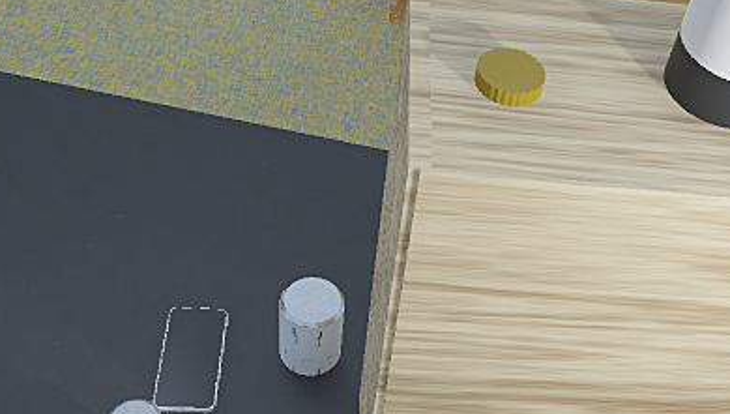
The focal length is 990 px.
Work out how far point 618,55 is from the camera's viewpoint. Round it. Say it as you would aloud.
Seventy-two centimetres.
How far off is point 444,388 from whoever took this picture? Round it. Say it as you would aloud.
Eighty-one centimetres.
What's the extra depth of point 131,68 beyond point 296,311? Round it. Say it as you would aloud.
One hundred fifty-four centimetres.
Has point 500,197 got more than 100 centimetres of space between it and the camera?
No.
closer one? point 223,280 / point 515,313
Point 515,313.
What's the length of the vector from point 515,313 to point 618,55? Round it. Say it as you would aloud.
Twenty-one centimetres.
